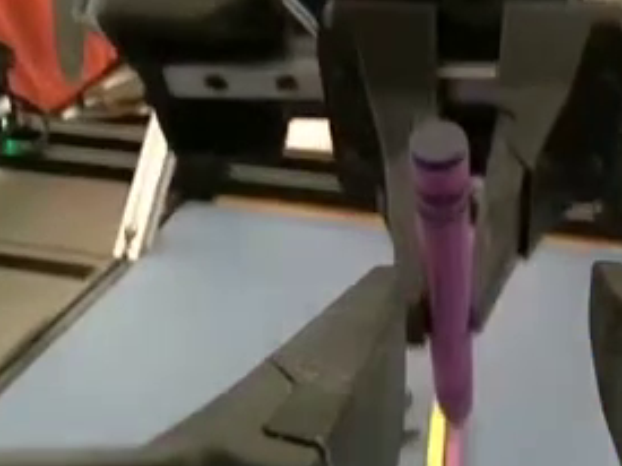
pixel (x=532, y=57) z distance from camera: 6.4in
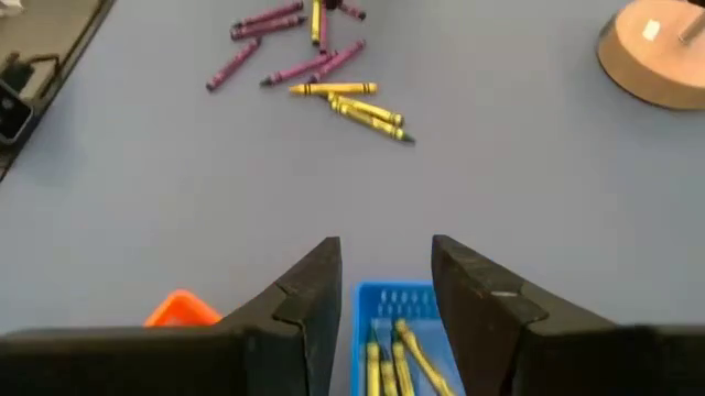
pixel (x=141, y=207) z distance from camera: 12.1in
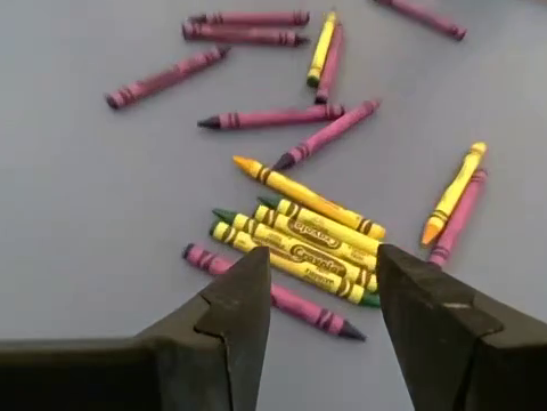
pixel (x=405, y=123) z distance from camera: 9.6in
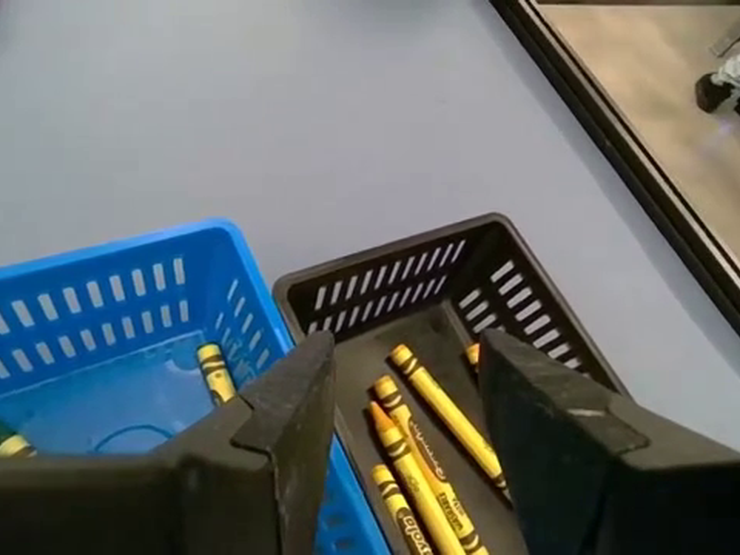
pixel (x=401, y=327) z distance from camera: 9.2in
